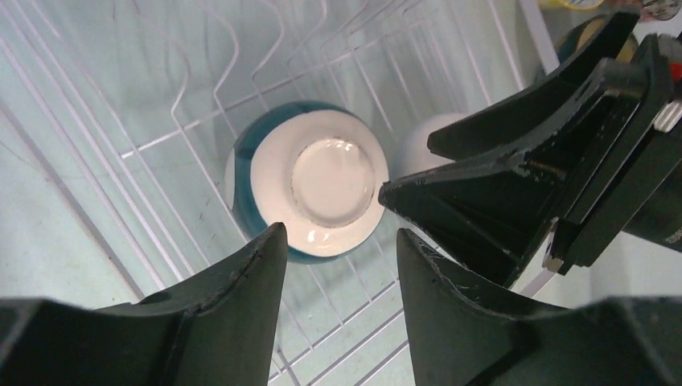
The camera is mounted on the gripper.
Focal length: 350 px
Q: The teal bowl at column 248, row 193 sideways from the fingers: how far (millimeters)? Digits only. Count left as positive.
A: 53
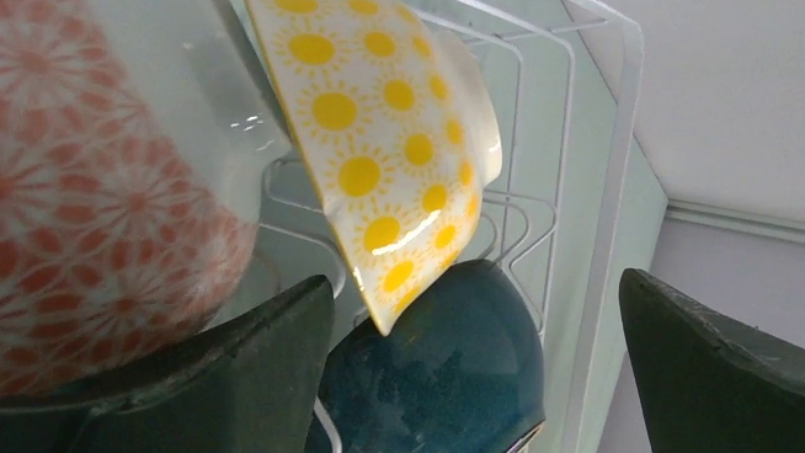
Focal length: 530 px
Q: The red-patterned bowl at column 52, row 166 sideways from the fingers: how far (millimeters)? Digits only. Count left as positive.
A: 50
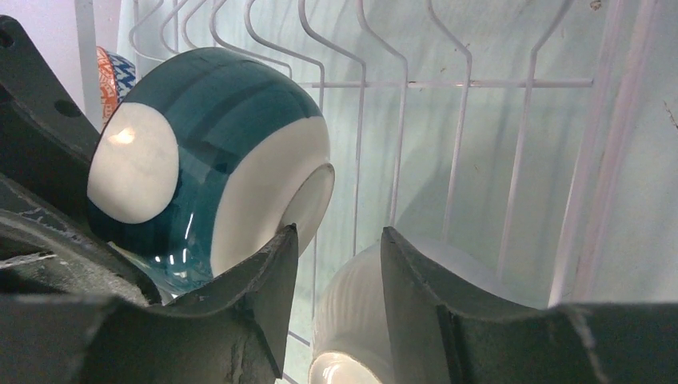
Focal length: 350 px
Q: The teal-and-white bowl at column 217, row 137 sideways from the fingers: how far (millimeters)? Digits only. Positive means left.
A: 42
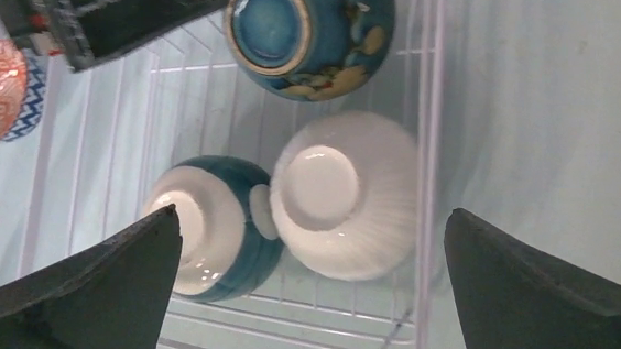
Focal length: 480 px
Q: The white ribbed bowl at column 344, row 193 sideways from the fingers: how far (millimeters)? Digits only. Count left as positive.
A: -18
